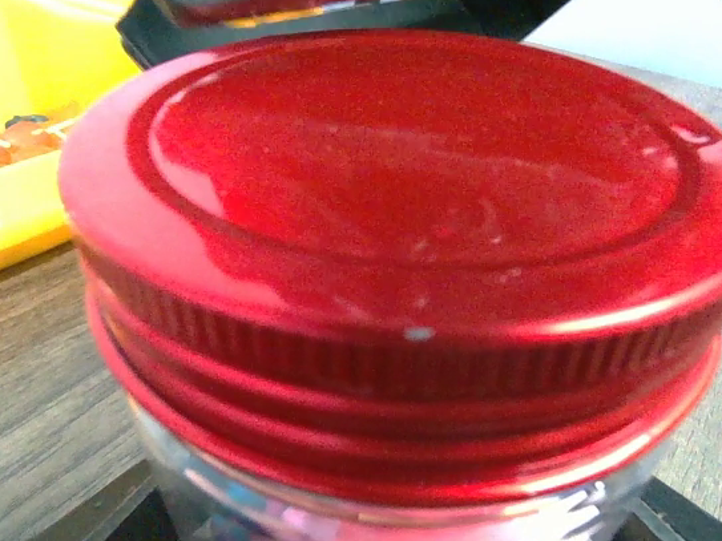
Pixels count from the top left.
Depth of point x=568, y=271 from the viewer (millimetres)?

47 millimetres.

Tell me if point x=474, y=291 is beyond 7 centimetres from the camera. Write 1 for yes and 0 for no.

0

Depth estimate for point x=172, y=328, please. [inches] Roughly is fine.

2 inches from the camera.

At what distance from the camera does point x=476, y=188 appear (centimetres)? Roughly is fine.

About 6 centimetres from the camera.

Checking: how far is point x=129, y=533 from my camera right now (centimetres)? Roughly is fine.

Point x=129, y=533 sits about 7 centimetres away.

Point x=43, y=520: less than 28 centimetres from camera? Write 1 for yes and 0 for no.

1

